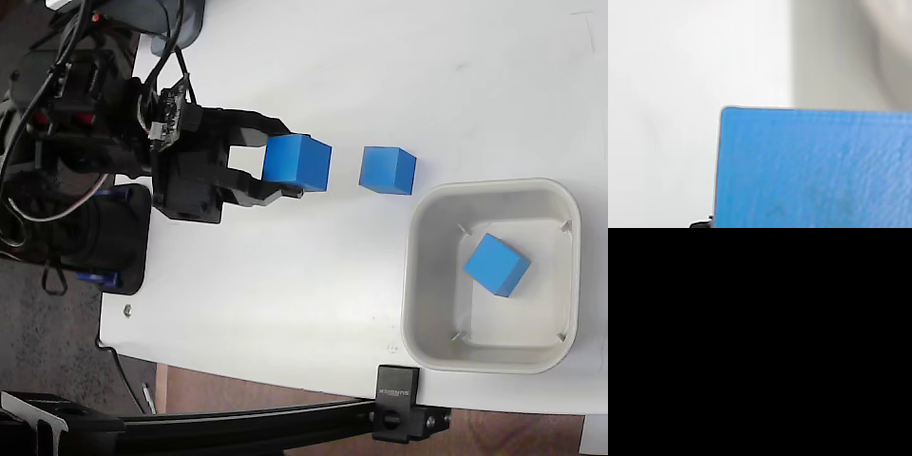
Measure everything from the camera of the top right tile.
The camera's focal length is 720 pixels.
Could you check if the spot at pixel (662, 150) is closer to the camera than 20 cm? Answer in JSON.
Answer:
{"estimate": false}
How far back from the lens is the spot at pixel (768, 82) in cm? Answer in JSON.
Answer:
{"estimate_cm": 34.3}
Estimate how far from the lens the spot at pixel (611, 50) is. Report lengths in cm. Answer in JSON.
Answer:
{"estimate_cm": 35.2}
